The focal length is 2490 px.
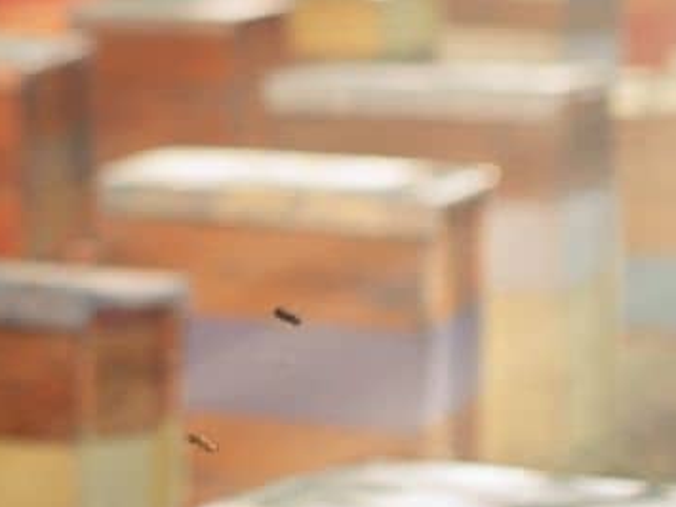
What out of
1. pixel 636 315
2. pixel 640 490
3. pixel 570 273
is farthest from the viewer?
pixel 636 315

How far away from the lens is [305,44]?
10346 millimetres

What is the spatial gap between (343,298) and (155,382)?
61 centimetres

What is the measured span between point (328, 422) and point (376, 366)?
180 mm

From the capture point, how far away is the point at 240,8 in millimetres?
8725

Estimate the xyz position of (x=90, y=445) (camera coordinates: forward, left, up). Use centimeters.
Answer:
(525, 52, -41)

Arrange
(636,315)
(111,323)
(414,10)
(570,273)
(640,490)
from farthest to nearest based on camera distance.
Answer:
(414,10) → (636,315) → (570,273) → (111,323) → (640,490)

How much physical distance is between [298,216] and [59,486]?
960 mm

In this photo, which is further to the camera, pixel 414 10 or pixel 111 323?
pixel 414 10

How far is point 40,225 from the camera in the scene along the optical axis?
812cm

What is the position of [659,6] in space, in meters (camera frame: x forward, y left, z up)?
(12.87, -1.64, 1.26)

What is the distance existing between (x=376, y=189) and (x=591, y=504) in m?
2.50

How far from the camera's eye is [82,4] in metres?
8.75

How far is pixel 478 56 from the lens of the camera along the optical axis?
1094 cm

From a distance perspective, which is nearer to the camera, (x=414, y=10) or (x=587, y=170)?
(x=587, y=170)

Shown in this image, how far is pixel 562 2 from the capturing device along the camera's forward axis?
10734 millimetres

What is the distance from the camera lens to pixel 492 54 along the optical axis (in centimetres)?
1098

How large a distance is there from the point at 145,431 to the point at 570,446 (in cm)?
179

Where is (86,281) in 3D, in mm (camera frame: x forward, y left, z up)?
(5294, 536, -59)

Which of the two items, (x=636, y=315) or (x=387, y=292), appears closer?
(x=387, y=292)

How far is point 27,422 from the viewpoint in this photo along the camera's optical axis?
526cm

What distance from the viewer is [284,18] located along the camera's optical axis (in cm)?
895

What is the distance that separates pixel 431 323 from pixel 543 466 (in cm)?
112
